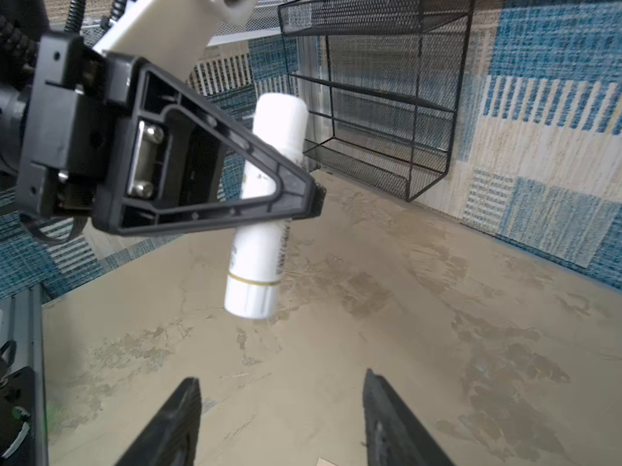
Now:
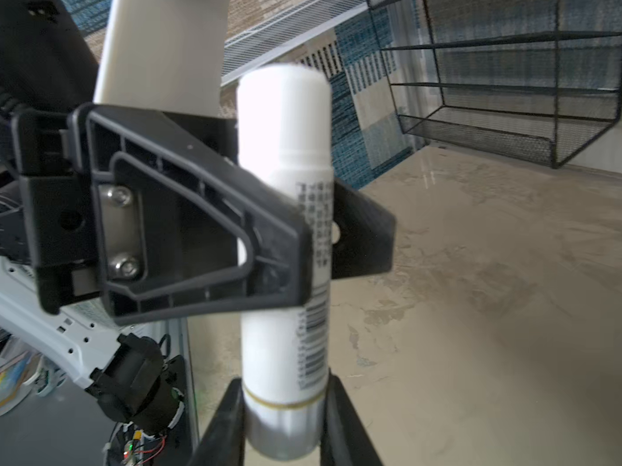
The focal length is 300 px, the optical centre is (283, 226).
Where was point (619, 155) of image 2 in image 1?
[445, 199]
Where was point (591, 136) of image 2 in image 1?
[430, 182]
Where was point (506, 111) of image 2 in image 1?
[378, 151]
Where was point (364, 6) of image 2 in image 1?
[277, 30]
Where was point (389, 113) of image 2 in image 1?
hidden
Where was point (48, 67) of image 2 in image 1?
moved
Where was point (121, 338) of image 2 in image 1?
out of view
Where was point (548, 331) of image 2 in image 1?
[395, 327]
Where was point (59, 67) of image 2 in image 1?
moved
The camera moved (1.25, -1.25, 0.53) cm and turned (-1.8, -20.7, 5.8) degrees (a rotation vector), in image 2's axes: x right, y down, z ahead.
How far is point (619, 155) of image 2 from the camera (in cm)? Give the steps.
Match in image 1: (445, 199)
Lens distortion: small
Corrected for the turn = (445, 199) rotated by (1.8, 20.7, -5.8) degrees = (624, 150)
Parallax in x = 624 - 619 = 5 px, too small to triangulate
Depth ≈ 46.4 cm
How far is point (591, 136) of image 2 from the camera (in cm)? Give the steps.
Match in image 1: (430, 182)
Lens distortion: small
Corrected for the turn = (430, 182) rotated by (1.8, 20.7, -5.8) degrees = (596, 131)
Parallax in x = 596 - 591 = 5 px, too small to triangulate
Depth ≈ 44.0 cm
